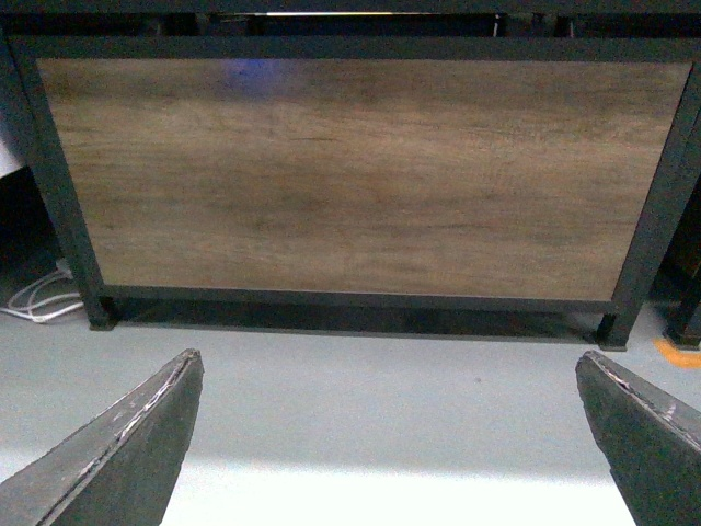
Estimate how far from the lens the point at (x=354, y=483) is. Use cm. 63.7 centimeters.
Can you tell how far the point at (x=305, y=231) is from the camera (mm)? 742 millimeters.
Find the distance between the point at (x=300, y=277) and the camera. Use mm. 796 millimeters.
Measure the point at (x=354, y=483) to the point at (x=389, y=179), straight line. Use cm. 46.1 centimeters.
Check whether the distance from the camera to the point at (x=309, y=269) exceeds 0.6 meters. Yes.
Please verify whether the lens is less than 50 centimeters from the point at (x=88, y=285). No.
